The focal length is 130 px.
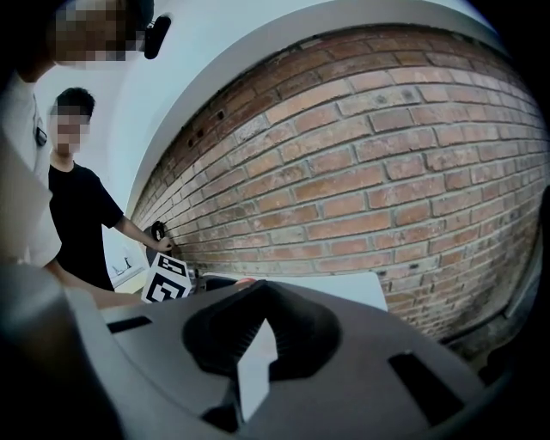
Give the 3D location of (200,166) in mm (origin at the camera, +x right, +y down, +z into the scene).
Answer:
(-290, -210, 456)

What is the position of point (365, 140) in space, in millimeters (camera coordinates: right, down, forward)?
(211, -181, 236)

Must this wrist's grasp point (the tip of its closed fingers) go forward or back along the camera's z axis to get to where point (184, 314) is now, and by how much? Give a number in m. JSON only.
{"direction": "back", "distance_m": 0.057}

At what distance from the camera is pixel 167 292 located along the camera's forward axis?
0.145 meters

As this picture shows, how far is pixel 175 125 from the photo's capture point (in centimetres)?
34.8

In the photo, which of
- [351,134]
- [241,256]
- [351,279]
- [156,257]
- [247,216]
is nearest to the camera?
[156,257]

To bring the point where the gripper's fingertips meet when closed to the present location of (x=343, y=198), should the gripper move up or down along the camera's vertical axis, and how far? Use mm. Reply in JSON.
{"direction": "up", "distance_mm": 103}

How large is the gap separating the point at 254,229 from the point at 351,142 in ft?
1.239

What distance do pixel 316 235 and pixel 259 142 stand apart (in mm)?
311

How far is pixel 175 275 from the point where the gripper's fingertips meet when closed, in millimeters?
160

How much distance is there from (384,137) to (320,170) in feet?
0.582

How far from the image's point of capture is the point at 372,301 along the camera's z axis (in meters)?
0.230

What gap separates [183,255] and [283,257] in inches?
28.20

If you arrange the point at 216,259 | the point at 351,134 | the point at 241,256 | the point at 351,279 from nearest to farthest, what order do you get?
1. the point at 351,134
2. the point at 351,279
3. the point at 241,256
4. the point at 216,259

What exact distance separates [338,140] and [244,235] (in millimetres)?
415

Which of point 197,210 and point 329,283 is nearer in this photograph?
point 329,283

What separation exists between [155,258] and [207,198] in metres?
0.364

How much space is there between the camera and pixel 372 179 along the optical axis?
0.840 ft

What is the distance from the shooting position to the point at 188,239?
0.650 m

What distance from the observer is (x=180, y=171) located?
1.694 feet

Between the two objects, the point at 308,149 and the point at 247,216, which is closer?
the point at 308,149

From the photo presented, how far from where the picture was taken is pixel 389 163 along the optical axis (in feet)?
0.748

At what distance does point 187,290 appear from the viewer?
160 millimetres

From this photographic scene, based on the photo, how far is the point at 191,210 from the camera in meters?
0.562

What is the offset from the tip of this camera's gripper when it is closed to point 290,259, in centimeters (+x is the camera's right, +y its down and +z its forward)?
(6.3, 8.3, 31.1)

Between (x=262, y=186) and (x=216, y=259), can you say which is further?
(x=216, y=259)

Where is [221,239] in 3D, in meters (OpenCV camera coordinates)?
(-0.224, 0.087, 0.529)
